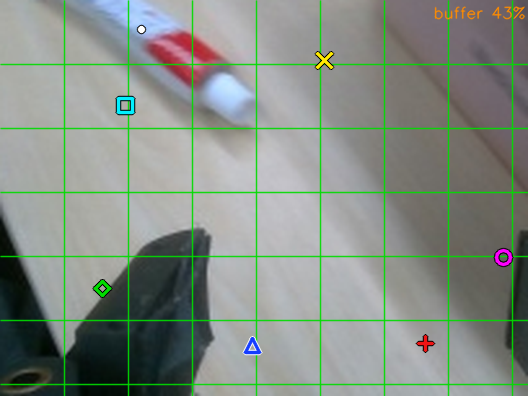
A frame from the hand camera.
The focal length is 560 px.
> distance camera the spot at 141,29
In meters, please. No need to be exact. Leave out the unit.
0.24
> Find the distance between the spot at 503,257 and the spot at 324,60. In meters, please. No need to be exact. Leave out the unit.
0.11
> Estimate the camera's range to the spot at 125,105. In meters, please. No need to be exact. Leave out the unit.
0.23
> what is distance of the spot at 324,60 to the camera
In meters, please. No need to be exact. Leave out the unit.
0.25
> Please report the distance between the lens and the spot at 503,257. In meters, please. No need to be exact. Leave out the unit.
0.20
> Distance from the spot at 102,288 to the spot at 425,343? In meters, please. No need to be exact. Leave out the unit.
0.11
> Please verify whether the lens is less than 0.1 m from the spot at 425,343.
No.
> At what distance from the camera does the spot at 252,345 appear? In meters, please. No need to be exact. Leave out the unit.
0.18
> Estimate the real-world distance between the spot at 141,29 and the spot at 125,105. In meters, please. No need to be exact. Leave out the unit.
0.03
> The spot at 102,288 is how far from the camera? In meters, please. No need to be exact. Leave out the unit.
0.20
